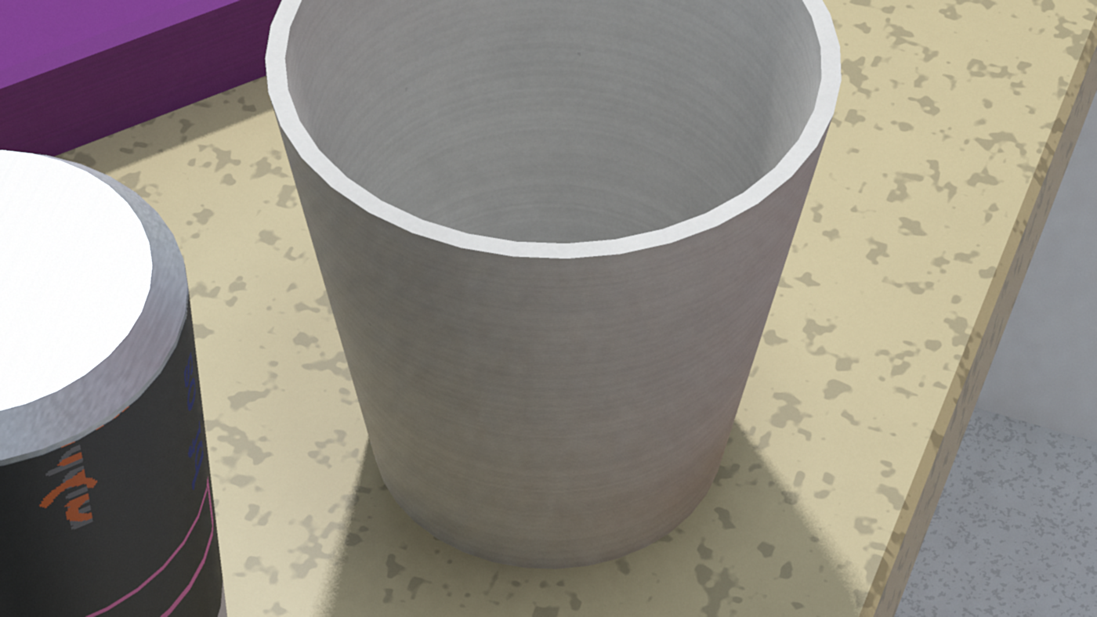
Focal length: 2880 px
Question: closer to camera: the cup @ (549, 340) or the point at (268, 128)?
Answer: cup @ (549, 340)

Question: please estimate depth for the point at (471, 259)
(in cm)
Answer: 41.8

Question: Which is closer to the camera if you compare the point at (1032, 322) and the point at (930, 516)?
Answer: point at (930, 516)

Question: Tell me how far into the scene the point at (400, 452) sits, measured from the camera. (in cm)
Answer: 47.8

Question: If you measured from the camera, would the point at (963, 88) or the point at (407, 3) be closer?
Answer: point at (407, 3)

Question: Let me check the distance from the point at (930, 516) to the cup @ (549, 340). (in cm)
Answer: 12.5

